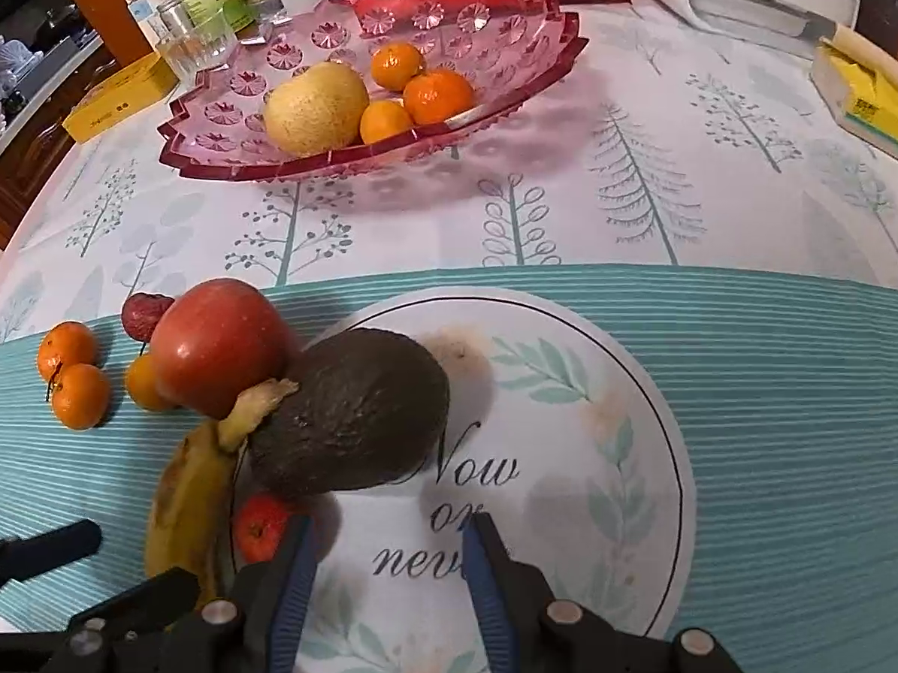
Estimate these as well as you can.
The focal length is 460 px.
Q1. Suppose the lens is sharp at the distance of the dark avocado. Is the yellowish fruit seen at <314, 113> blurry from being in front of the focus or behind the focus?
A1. behind the focus

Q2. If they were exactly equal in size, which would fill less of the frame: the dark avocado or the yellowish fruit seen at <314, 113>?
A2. the yellowish fruit

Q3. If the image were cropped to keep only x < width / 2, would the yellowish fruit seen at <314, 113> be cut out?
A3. no

